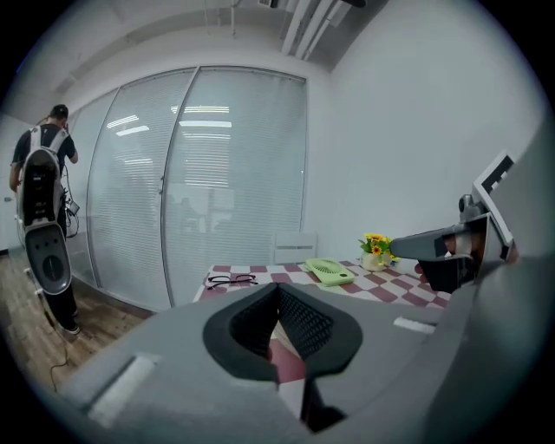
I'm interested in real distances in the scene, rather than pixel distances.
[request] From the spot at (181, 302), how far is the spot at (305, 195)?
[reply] 1384 mm
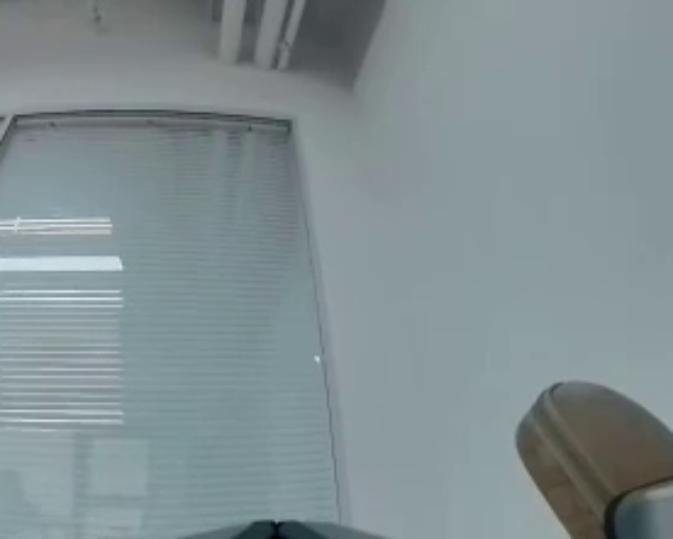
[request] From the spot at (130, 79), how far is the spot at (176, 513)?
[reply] 1576 mm
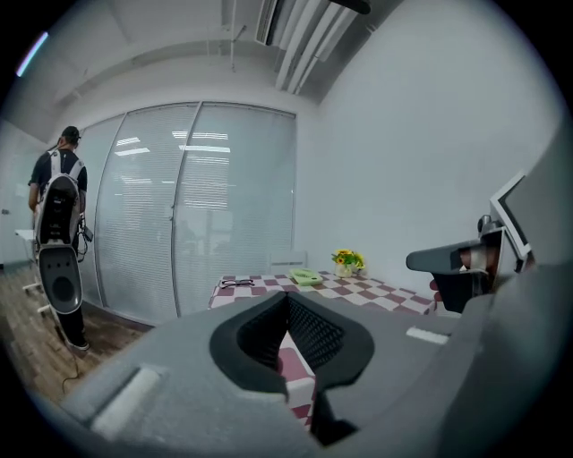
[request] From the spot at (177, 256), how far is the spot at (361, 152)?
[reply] 1656 mm
